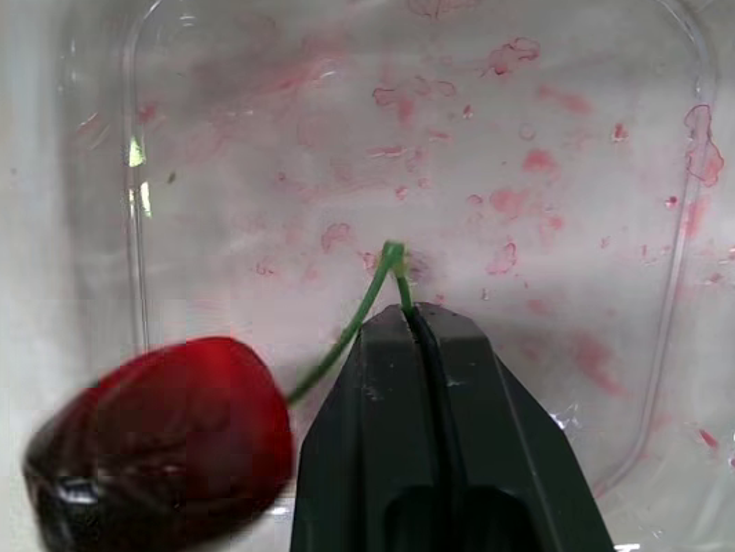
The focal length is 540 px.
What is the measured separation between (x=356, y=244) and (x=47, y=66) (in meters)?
0.06

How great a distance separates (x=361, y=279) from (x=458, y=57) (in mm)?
46

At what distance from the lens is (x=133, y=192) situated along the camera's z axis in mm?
101

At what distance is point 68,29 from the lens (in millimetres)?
93

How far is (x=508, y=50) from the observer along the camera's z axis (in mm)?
99

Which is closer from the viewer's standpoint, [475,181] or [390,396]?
[390,396]

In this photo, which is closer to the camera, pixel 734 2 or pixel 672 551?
pixel 734 2

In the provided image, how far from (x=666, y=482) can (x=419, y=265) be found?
0.247 ft

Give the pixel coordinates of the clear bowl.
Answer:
[557, 98]

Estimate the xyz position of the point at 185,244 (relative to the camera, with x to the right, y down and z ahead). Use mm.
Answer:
(-36, -6, 104)

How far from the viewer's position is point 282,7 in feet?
0.31

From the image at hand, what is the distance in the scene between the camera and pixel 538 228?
10.8 cm

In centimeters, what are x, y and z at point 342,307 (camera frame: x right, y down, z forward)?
(-0.5, 0.6, 10.8)

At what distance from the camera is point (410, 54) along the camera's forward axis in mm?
99

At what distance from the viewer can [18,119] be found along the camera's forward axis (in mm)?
96

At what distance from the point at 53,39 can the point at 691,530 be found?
0.16 m

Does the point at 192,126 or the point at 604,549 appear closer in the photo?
the point at 604,549

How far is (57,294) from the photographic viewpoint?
10.4 centimetres
